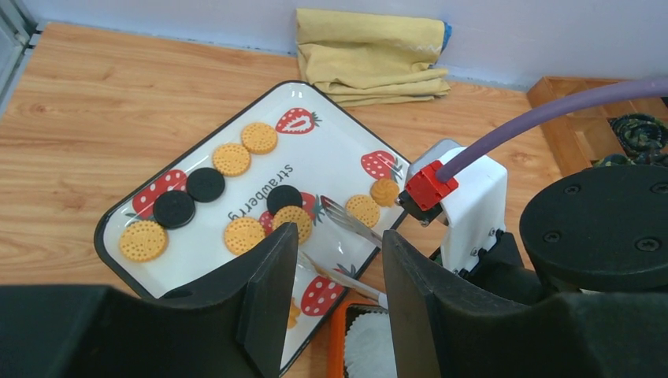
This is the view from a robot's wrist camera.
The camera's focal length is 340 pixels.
Relative to the cookies, which way, left or right in the camera view, is the gripper's sideways misalignment? Answer in JSON.
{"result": "right"}
Seen from the wrist camera, if a straight sideways move brings the gripper against the cookies, which side of the cookies, left or right, gets touched? Answer in JSON.
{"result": "right"}
